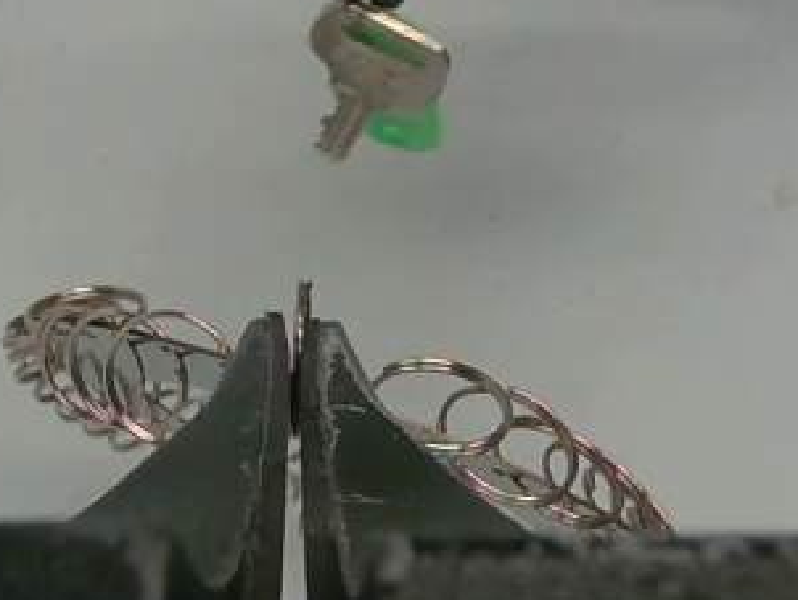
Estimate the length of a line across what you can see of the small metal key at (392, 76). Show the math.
True size ~ 2.0 cm
Edge pixels: (331, 81), (447, 72)
Apparent size = sqrt((447 - 331)**2 + (81 - 72)**2) = 116 px
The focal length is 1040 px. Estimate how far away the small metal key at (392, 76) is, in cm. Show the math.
Depth = focal length * true size / apparent size = 1040 * 2.0 / 116 = 17.9 cm
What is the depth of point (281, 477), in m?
0.090
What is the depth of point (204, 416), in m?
0.106
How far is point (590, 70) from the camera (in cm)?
47.2
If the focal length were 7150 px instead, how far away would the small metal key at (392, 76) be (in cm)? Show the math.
Depth = focal length * true size / apparent size = 7150 * 2.0 / 116 = 123.3 cm
